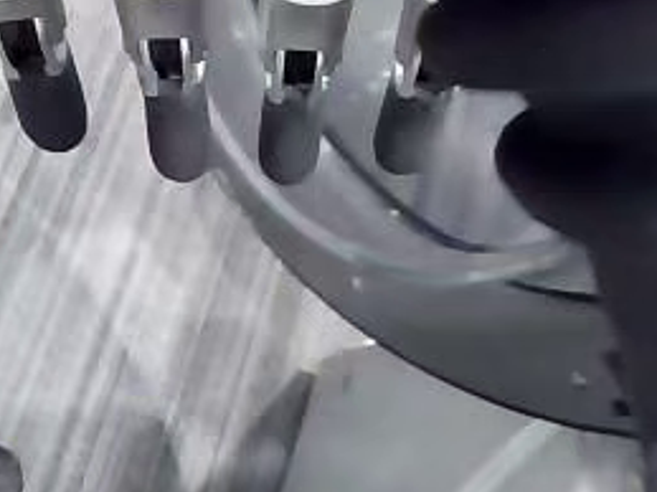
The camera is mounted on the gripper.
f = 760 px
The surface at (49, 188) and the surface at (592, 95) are 0.590 metres apart.
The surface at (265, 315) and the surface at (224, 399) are 0.081 metres apart.
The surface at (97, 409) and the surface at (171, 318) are 0.092 metres apart.
